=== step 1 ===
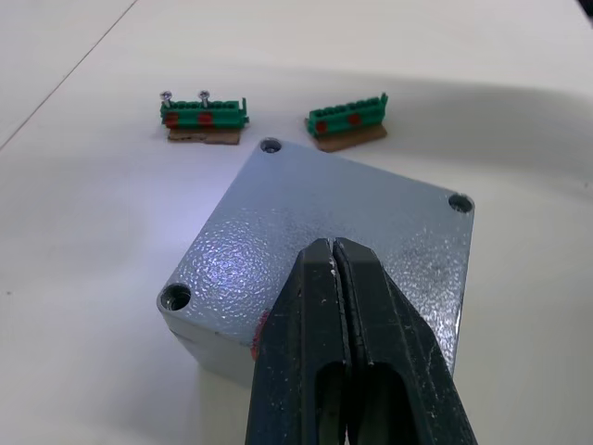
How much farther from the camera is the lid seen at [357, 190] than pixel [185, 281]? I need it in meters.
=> approximately 0.023 m
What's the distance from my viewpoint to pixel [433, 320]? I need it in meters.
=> approximately 0.100 m
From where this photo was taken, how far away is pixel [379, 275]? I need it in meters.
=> approximately 0.074 m
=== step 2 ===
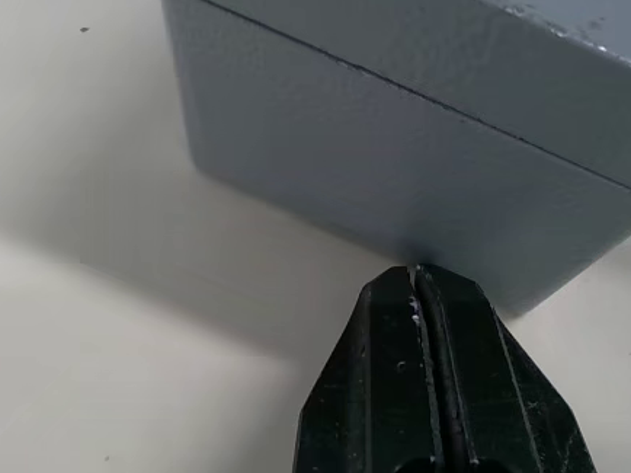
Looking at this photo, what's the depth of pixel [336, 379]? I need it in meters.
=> approximately 0.068 m
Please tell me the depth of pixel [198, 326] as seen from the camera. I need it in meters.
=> approximately 0.105 m
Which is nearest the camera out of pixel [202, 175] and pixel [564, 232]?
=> pixel [564, 232]
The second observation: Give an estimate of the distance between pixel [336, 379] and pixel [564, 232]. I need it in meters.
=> approximately 0.038 m
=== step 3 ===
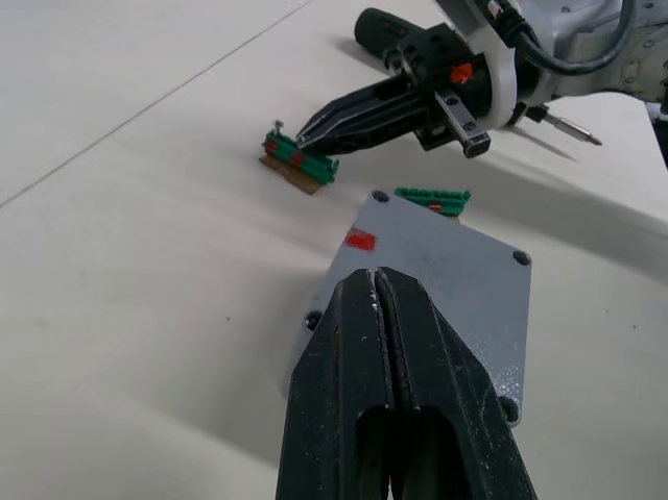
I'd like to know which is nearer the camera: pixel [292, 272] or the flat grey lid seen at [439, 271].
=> the flat grey lid seen at [439, 271]
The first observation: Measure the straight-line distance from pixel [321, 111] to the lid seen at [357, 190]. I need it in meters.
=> approximately 0.109 m
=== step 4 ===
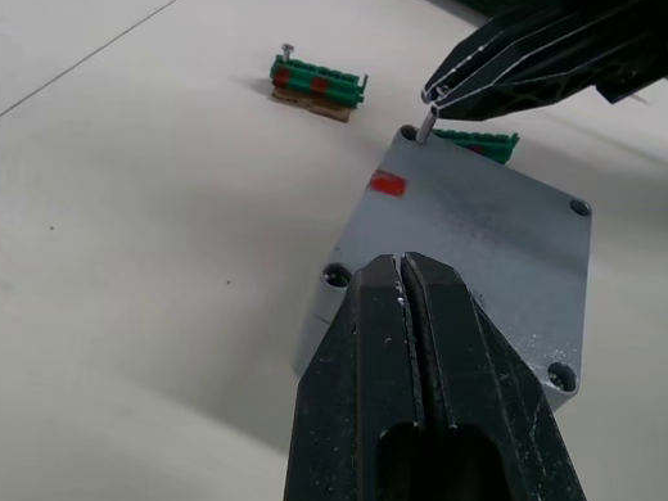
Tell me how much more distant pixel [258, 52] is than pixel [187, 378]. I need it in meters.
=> approximately 0.112 m
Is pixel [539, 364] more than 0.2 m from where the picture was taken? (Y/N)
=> N
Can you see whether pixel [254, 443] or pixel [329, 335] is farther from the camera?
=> pixel [254, 443]
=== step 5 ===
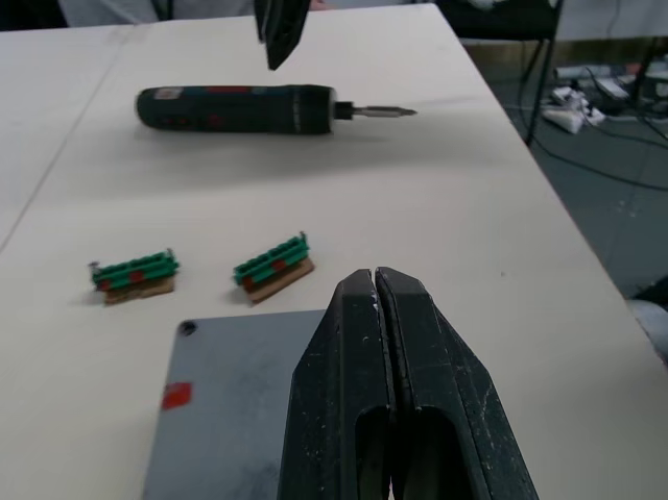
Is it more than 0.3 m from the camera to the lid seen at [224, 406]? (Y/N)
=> N
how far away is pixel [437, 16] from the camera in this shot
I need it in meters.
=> approximately 0.493 m
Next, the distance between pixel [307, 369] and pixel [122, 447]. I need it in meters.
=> approximately 0.156 m
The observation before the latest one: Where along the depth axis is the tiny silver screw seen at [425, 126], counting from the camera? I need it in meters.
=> approximately 0.150 m
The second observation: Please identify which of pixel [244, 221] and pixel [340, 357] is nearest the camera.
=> pixel [340, 357]
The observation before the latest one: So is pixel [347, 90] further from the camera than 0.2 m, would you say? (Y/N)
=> Y
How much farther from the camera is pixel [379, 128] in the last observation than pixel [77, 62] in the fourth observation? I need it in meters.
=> 0.108 m
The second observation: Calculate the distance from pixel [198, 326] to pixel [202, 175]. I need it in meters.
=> approximately 0.030 m
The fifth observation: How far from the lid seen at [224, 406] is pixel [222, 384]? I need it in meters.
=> approximately 0.008 m
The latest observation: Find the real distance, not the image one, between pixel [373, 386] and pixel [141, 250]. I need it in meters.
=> approximately 0.239 m
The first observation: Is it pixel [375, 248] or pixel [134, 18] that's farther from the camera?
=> pixel [134, 18]
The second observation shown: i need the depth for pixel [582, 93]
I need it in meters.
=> approximately 0.060 m
